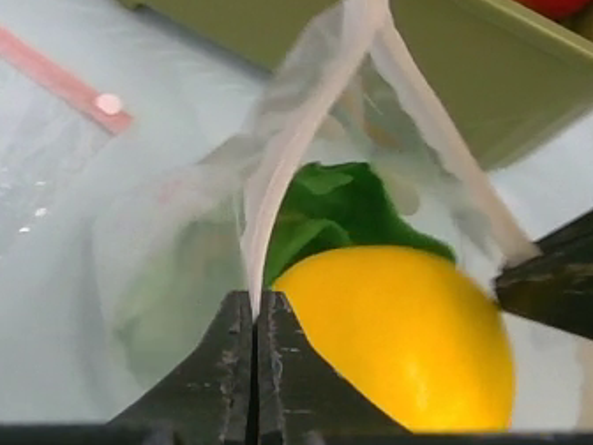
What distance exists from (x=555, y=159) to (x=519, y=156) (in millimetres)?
87

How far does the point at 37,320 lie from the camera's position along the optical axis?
14.77 inches

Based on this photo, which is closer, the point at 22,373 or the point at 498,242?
the point at 498,242

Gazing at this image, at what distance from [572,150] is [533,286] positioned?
391 millimetres

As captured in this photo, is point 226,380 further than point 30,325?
No

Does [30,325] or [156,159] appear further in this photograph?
[156,159]

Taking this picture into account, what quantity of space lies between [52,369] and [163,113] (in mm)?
180

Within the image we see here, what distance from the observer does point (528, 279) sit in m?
0.192

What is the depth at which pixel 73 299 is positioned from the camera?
0.386m

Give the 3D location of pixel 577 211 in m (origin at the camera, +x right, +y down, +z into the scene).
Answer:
(0.210, -0.009, 0.523)

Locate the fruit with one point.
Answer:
(399, 332)

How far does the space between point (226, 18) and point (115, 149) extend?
11.0 centimetres

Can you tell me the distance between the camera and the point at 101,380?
1.224 ft

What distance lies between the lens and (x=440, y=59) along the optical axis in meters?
0.388

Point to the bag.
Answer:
(315,98)

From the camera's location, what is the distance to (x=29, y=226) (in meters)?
0.395

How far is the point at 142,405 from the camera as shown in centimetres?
8.6

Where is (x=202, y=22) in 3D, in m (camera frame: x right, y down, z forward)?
(-0.064, -0.134, 0.451)

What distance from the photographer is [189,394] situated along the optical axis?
0.291ft
